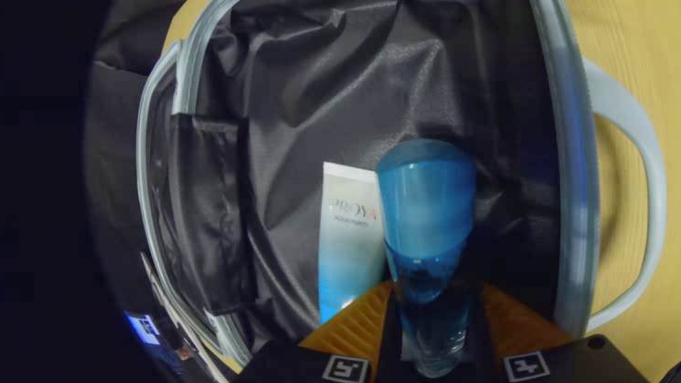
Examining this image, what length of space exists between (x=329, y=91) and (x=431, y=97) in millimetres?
73

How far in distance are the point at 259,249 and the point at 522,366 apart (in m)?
0.226

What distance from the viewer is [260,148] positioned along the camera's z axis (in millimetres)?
235

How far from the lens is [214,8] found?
0.210 metres

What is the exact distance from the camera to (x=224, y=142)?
0.247 meters

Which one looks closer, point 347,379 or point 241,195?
point 347,379

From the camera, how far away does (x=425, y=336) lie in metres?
0.120

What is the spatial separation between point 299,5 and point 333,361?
24.8cm

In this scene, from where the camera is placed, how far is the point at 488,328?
0.089m

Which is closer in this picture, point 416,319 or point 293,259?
point 416,319

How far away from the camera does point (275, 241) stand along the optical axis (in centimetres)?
24.0

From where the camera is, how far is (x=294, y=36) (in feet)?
0.688

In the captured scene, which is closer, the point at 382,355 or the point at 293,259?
the point at 382,355

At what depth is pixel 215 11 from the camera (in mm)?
213

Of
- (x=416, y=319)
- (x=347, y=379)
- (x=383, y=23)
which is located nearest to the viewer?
(x=347, y=379)

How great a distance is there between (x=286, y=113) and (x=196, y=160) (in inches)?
3.71

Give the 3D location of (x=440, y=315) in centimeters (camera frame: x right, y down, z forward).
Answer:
(3.9, 6.2, 11.6)

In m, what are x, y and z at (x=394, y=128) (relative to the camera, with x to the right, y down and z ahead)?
(0.030, -0.041, 0.168)

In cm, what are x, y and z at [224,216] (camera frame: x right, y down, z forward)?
(-10.4, 2.5, 25.1)

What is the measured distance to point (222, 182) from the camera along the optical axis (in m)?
0.247

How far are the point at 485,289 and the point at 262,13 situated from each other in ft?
0.908

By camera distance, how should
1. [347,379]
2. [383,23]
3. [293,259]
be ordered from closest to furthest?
[347,379]
[383,23]
[293,259]

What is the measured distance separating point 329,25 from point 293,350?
0.727 feet
